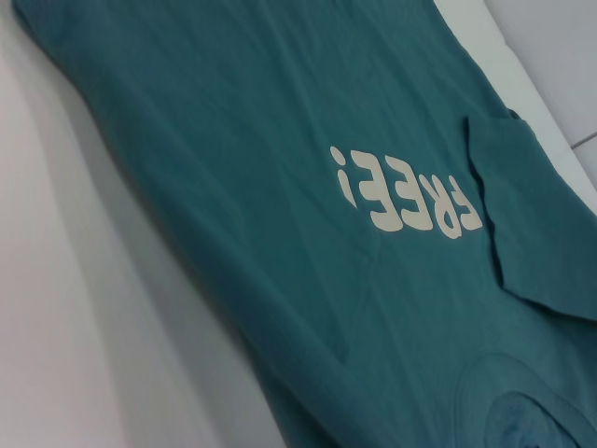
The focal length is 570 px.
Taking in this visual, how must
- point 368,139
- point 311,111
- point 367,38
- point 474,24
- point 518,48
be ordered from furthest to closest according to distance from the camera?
1. point 518,48
2. point 474,24
3. point 367,38
4. point 368,139
5. point 311,111

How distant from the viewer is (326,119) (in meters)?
0.364

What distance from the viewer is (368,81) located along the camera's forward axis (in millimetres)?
441

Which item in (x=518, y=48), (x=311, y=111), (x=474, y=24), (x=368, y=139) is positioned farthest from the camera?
(x=518, y=48)

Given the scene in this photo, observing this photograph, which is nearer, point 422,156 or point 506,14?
point 422,156

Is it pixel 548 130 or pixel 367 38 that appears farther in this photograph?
pixel 548 130

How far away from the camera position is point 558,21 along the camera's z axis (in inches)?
35.15

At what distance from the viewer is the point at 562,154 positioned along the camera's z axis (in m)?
0.806

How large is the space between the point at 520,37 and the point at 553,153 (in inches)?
10.48

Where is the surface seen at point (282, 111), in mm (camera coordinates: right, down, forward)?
(-6, -67, 327)

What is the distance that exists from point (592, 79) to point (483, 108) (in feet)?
1.327

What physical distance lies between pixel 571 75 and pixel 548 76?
1.28 inches

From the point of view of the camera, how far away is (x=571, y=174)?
78.1 cm

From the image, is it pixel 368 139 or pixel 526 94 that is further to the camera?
pixel 526 94

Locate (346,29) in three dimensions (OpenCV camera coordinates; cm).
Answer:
(4.3, -15.9, 45.6)

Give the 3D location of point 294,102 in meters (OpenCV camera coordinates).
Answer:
(0.001, -0.076, 0.341)

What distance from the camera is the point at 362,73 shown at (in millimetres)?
440

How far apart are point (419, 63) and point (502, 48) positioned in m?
0.418

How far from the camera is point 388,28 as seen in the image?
1.705 ft

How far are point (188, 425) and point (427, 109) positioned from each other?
1.195 feet

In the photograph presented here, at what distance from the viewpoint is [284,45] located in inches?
14.45

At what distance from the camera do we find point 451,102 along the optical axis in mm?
538

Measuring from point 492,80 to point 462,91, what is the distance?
18.7 cm
